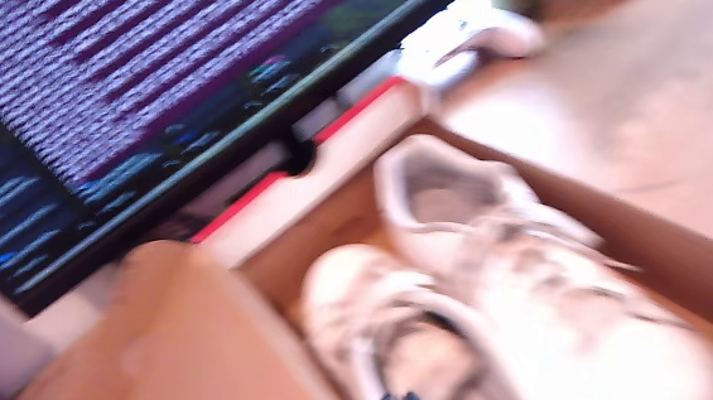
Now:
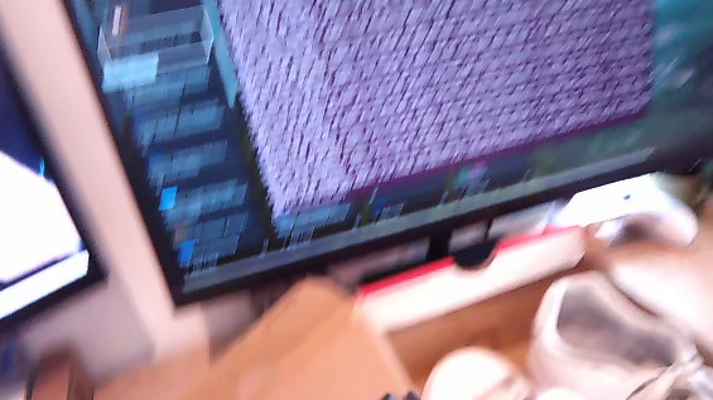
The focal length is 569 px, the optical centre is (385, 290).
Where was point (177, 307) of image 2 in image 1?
[24, 309]
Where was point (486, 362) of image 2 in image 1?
[351, 258]
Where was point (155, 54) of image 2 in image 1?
out of view
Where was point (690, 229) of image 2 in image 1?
[533, 34]
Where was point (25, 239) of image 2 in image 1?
out of view
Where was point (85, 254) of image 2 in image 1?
out of view
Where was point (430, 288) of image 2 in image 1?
[271, 202]
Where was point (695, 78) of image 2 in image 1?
out of view
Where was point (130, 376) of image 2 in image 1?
[40, 383]
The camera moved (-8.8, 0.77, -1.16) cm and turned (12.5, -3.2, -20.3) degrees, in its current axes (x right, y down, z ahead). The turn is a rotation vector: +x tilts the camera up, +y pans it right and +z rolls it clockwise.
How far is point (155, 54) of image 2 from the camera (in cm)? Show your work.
Match in image 1: out of view, so can't triangulate
Depth by eye ≈ 39.2 cm
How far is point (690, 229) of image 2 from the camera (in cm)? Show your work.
Match in image 1: (533, 34)
Lens distortion: small
Corrected for the turn = (533, 34) rotated by (-12.5, 3.2, 20.3) degrees = (613, 234)
Disparity in x = 613 - 690 = -77 px
Pixels from centre = 613 - 385 = 228 px
Depth = (focal length * move right - pixels from centre * move ahead) / disparity = (569 * (-8.8) - 228 * (-1.16)) / (-77) = (-5007.2 - (-264.48)) / (-77) = -4742.72 / (-77) = 61.6 cm
